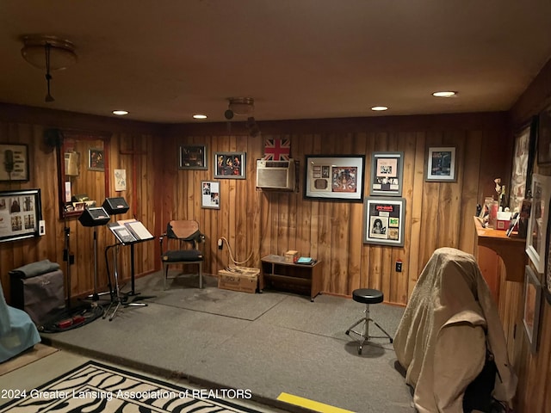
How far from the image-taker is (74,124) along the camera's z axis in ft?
15.5

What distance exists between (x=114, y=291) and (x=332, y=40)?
174 inches

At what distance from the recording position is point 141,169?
5742 mm

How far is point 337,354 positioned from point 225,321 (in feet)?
4.16

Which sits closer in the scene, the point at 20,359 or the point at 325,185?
the point at 20,359

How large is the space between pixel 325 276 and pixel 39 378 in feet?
10.5

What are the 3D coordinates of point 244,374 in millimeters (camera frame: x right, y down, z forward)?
(-235, 1296, 3188)

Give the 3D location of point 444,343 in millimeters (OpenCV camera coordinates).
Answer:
(1038, 843, 2539)

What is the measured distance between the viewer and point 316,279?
5.02 meters

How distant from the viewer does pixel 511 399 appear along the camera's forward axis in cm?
278

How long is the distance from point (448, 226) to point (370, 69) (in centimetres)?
277

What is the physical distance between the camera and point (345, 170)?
4926mm

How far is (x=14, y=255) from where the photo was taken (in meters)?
4.19

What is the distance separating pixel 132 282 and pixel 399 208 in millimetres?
3307

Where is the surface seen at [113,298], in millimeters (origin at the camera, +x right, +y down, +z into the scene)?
(-1840, 1049, 4691)

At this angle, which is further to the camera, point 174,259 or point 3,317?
point 174,259

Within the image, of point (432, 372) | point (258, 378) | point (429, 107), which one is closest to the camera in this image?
point (432, 372)

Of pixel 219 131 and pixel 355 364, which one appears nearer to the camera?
pixel 355 364

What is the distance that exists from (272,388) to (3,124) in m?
3.56

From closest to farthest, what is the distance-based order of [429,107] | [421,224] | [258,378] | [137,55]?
1. [137,55]
2. [258,378]
3. [429,107]
4. [421,224]

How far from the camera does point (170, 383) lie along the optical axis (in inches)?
125

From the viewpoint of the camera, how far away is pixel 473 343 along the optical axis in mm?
2494

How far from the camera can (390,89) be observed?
2.98 meters
